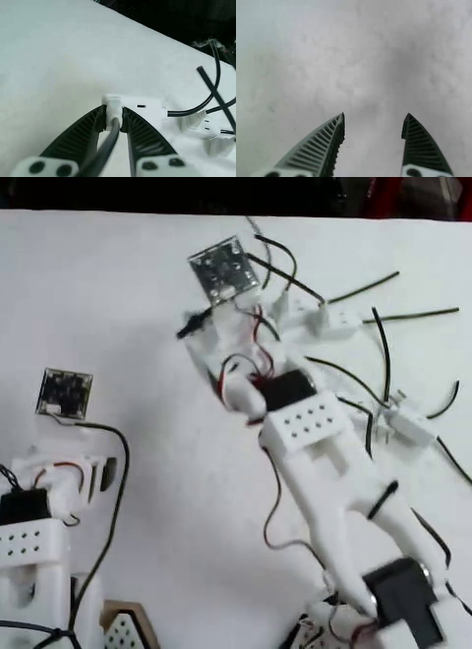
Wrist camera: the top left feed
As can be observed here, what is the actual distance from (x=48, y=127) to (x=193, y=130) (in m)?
0.22

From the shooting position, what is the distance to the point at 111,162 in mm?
234

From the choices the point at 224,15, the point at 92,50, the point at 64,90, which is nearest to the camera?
the point at 64,90

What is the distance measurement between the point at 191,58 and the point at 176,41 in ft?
0.16

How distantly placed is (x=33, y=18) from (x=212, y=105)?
0.41 metres

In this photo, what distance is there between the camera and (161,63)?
330mm

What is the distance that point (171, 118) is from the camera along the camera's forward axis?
273 mm

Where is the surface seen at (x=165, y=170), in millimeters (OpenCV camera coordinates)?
(21, 36, 71)

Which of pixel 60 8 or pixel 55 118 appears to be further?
pixel 60 8

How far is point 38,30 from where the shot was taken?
1.176 ft

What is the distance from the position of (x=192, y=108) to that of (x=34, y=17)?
37.8 centimetres

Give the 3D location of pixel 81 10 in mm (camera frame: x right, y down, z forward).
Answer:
(-82, -180, 400)

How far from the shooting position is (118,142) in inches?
9.70

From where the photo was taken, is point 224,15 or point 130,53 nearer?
point 130,53

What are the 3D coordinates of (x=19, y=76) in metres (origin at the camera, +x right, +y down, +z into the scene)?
(-0.172, -0.018, 0.301)

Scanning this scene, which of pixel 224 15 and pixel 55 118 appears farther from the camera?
pixel 224 15

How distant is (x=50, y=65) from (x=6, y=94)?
3.44 inches

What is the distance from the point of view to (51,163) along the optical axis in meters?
0.07

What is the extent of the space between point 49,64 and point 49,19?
0.13m

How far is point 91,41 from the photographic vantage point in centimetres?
35.1

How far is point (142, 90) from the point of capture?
11.61 inches

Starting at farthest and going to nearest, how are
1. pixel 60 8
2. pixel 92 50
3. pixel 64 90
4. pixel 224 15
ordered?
pixel 224 15 → pixel 60 8 → pixel 92 50 → pixel 64 90
